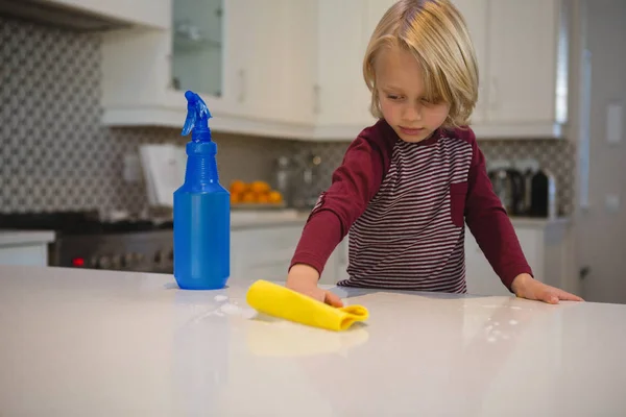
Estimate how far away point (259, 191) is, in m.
3.54
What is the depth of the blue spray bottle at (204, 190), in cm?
95.5
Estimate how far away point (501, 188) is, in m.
3.51
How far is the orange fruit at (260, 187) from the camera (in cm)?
357.6
